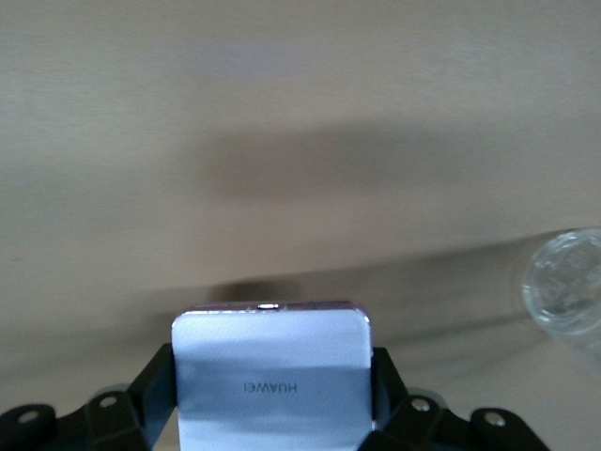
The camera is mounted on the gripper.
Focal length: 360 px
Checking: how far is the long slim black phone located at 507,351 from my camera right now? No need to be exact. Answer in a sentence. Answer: I can't find the long slim black phone in this picture.
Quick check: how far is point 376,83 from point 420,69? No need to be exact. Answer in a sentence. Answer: I get 2 cm.
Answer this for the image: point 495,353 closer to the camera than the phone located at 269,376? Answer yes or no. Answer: no
